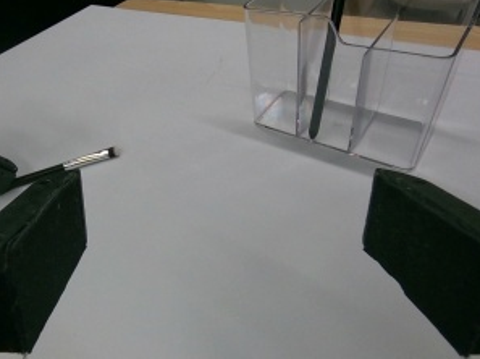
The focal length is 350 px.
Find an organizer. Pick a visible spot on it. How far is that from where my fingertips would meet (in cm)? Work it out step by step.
Where the fingertips would meet: at (220, 185), depth ≈ 11.2 cm
Organizer: at (396, 39), depth ≈ 24.4 cm
Forward = object depth - fingertip depth = 24.4 - 11.2 = 13.2 cm
Right of the fingertips ≈ 13.3 cm
Down from the fingertips ≈ -9.4 cm
Total distance = √(forward² + right² + down²) = √(13.2² + 13.3² + (-9.4)²) = 21.0 cm
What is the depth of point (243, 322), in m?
0.187
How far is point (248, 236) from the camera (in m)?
0.225
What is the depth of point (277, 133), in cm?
29.2
